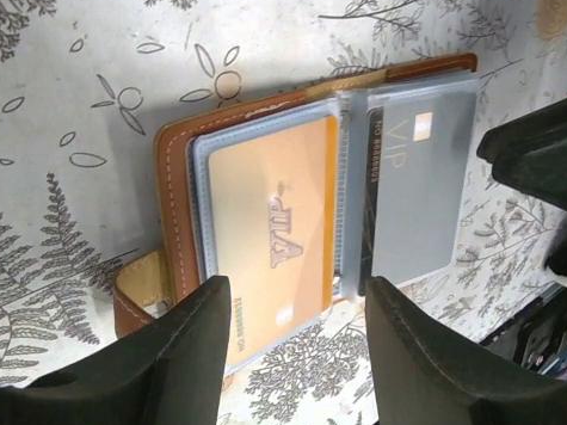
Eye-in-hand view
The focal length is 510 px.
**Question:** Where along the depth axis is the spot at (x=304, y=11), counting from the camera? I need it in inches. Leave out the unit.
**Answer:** 6.6

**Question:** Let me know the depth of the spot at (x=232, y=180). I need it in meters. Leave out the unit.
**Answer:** 0.161

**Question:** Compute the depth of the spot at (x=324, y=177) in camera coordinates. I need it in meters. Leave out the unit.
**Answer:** 0.186

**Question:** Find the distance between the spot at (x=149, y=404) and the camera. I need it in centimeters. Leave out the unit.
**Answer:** 6.9

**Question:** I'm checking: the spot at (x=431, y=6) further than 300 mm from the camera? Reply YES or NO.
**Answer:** NO

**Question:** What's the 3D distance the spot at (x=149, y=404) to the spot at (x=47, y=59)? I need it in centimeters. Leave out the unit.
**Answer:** 9.7

